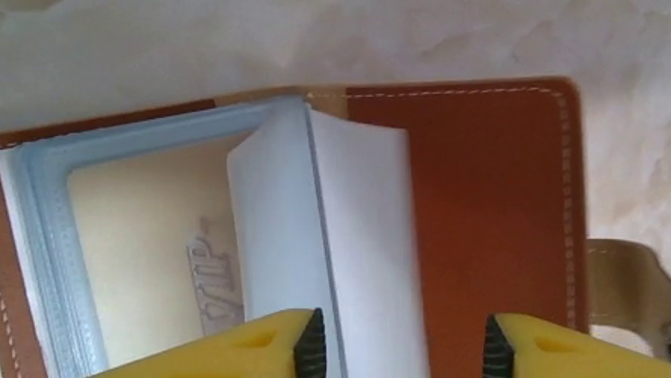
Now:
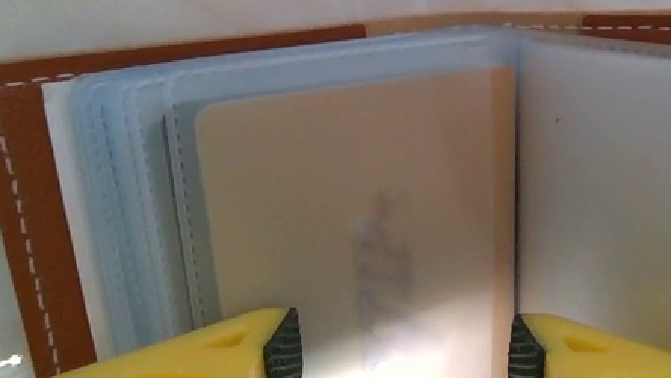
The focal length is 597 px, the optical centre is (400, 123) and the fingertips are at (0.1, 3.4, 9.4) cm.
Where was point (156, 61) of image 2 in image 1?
[73, 131]
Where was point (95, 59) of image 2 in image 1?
[32, 132]
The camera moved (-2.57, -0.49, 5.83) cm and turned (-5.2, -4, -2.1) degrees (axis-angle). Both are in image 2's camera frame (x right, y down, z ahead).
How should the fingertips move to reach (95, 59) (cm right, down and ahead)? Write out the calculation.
In image 1: (32, 132)
Lens distortion: too large to triangulate
Depth ≈ 8.8 cm
Right of the camera = (x - centre x) · depth / focal length = (95 - 400) · 8.8 / 597 = -4.5 cm
Down from the camera = (y - centre y) · depth / focal length = (59 - 123) · 8.8 / 597 = -0.9 cm
From the fingertips = (right, down, depth) - fingertips = (-4.5, -0.9, 8.8) - (0.1, 3.4, 9.4) = (-4.6, -4.3, -0.6) cm
Between the fingers? no
